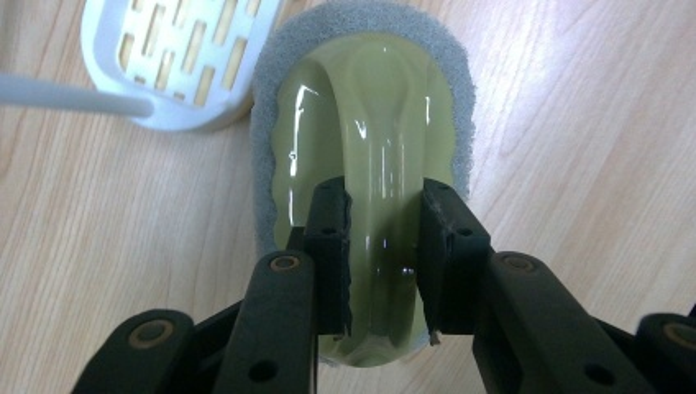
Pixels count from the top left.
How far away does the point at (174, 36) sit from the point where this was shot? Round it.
In camera coordinates, the point at (174, 36) has a depth of 0.15 m.
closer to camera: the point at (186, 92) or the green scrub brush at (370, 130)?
In the depth comparison of the point at (186, 92) and the green scrub brush at (370, 130), the closer one is the green scrub brush at (370, 130).
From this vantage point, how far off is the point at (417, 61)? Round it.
The distance from the camera to the point at (417, 61) is 0.10 m.
